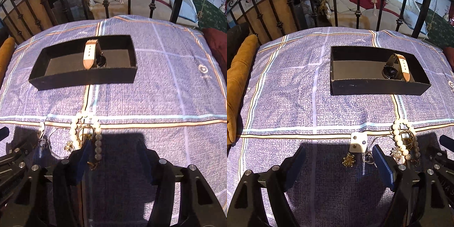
Q: Find the depth of the checked purple cloth near (287, 96). [centimeters] Tell me briefly.
A: Depth: 18.4 centimetres.
Q: Tell me how far into the scene the black box near (374, 87) sits, measured from the camera. [centimeters] Answer in a sentence.
A: That's 16.9 centimetres.
Q: I need to know which is nearer the camera, the white earring card near (358, 142) or the watch near (390, 72). Tell me briefly.
A: The white earring card, I think.
Q: How far away from the viewer does the gold brooch near (349, 159) sit? [centimeters] Tell me briefly.
A: Depth: 13.7 centimetres.
